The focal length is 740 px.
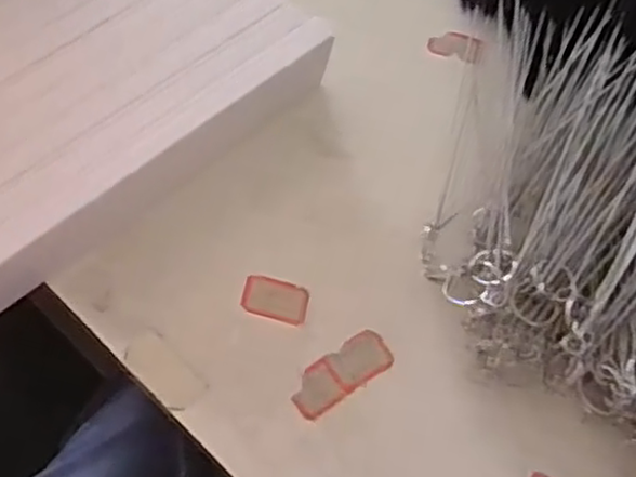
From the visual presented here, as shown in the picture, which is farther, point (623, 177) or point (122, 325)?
point (623, 177)

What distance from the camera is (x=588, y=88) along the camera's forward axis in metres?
0.492

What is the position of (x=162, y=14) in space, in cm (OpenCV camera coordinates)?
(-9.4, -13.7, 43.6)

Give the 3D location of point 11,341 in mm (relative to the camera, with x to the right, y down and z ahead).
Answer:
(-449, 152, 1051)

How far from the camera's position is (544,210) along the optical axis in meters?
0.455

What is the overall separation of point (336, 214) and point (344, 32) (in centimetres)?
14.5

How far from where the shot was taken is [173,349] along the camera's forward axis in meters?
0.406

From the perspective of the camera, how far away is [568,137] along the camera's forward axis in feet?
1.582

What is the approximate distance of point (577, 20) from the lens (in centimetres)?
53.2

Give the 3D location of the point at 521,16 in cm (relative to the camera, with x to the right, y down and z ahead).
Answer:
(13.5, -15.1, 52.2)

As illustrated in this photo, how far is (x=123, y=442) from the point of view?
0.523m

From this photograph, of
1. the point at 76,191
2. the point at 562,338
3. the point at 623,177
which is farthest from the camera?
the point at 623,177

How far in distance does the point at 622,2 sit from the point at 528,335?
24.1 centimetres

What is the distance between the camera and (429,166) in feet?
1.581

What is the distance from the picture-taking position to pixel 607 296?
1.437ft

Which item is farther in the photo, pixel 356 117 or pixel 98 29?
pixel 356 117

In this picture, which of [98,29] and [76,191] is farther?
[98,29]

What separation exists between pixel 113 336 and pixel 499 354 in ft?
0.677

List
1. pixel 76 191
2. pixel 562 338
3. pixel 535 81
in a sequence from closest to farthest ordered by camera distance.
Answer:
pixel 76 191, pixel 562 338, pixel 535 81

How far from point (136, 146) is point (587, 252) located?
257mm

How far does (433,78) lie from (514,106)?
0.180ft

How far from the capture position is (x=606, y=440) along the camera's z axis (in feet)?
1.391

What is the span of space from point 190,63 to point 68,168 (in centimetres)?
9.7
